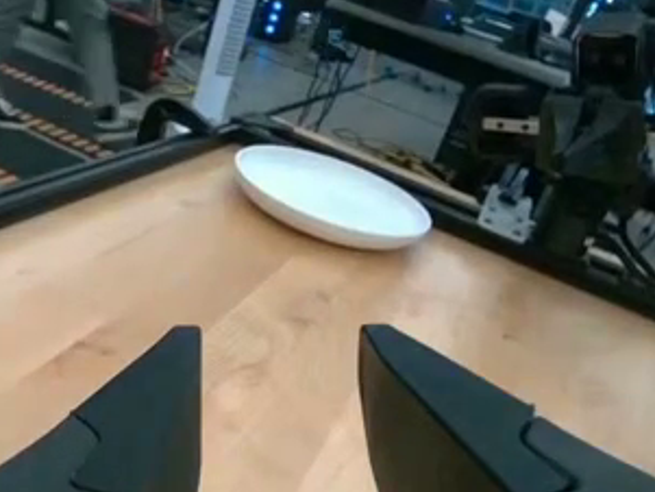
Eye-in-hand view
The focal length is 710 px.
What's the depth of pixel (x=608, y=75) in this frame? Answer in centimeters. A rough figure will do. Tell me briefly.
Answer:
The distance between the lens and pixel (x=608, y=75) is 56 centimeters.
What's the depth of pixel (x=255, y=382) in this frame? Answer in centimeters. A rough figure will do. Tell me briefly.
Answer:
The distance between the lens and pixel (x=255, y=382) is 38 centimeters.
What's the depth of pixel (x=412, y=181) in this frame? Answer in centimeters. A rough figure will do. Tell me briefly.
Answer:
The distance between the lens and pixel (x=412, y=181) is 77 centimeters.
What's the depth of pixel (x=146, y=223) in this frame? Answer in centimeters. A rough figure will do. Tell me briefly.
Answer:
The distance between the lens and pixel (x=146, y=223) is 50 centimeters.
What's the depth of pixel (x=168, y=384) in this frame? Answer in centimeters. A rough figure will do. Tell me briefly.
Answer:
The distance between the lens and pixel (x=168, y=384) is 8 centimeters.
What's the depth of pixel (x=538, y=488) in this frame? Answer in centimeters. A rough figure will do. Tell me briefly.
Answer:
The distance between the lens and pixel (x=538, y=488) is 6 centimeters.
